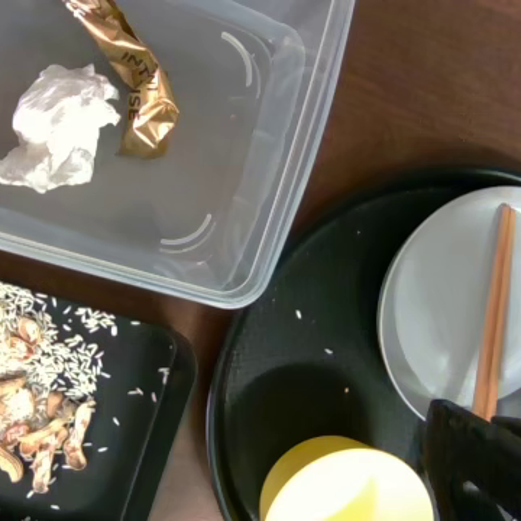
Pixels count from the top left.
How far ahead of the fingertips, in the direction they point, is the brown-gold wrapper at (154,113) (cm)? Around 23 centimetres to go.
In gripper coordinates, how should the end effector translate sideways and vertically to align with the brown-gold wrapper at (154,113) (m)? Move 0.03 metres left and 0.03 metres up.
